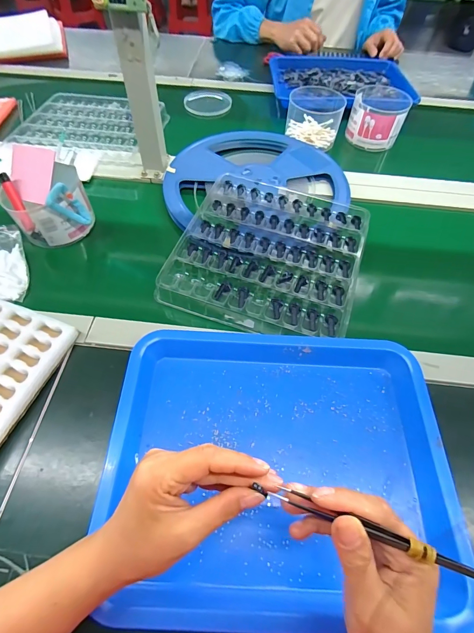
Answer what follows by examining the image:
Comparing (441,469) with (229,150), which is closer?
(441,469)

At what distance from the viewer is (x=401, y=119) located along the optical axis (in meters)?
0.640

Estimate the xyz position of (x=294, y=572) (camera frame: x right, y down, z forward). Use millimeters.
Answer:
(52, 229, 294)

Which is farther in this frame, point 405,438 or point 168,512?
point 405,438

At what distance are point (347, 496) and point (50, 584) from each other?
0.209m

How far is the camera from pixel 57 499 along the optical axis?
1.056 feet

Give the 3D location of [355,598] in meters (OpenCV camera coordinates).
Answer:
(0.071, 0.170, 0.197)

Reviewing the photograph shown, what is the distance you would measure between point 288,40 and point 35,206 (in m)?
0.854

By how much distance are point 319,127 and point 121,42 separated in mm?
396

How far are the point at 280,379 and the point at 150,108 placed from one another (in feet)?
1.534

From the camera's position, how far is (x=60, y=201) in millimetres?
462

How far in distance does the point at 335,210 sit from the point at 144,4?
0.373 meters

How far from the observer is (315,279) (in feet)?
1.487

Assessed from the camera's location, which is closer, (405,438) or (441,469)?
(441,469)

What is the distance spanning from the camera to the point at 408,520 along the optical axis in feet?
1.061

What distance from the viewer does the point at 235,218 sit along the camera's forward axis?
0.506 metres

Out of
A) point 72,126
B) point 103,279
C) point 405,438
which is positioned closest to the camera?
point 405,438

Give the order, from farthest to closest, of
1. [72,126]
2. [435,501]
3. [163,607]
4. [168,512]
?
[72,126], [435,501], [163,607], [168,512]

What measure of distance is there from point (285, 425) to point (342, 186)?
1.425ft

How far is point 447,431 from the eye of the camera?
15.16 inches

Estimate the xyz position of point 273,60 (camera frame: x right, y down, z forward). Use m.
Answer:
(0.096, -0.668, 0.859)

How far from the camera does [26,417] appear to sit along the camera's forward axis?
365 mm

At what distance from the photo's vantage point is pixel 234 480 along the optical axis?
238 millimetres
